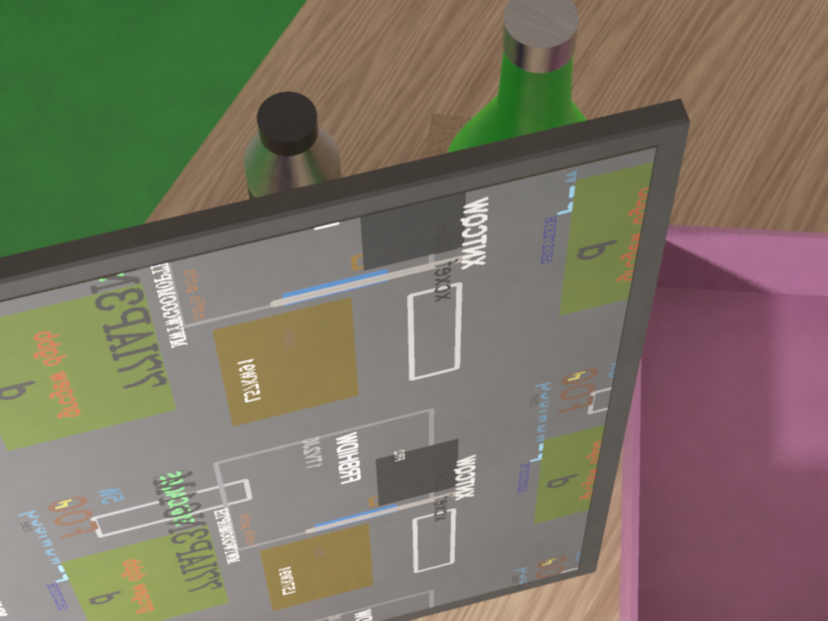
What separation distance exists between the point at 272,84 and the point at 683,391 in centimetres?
30.0

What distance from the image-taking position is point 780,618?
968mm

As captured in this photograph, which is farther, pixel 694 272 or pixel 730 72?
pixel 730 72

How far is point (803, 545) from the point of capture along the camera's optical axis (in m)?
0.986

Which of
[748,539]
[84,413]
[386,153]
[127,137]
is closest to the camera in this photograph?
[84,413]

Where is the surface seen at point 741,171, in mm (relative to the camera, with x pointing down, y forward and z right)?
(-78, 1095, 184)

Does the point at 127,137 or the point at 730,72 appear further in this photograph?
the point at 127,137

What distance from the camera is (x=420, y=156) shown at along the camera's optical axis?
43.38 inches

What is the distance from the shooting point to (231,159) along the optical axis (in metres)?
1.102

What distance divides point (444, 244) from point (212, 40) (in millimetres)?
1483

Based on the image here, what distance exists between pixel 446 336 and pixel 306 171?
0.395 m

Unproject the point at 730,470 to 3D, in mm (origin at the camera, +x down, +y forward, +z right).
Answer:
(83, 1006, 164)

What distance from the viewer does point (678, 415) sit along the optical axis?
3.350 feet

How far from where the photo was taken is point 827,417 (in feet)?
3.346

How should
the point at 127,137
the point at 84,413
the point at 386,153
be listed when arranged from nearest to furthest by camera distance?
the point at 84,413, the point at 386,153, the point at 127,137

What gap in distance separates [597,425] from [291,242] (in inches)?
7.90

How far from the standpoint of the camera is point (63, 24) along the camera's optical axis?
2000mm

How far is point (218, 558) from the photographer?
0.699 metres

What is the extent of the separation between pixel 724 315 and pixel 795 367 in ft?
0.157

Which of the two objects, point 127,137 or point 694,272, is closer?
point 694,272

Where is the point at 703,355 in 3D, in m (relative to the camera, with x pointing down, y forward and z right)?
(0.024, 1.038, 0.154)

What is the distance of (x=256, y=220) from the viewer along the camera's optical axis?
0.509 meters

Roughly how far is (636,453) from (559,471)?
0.779 feet
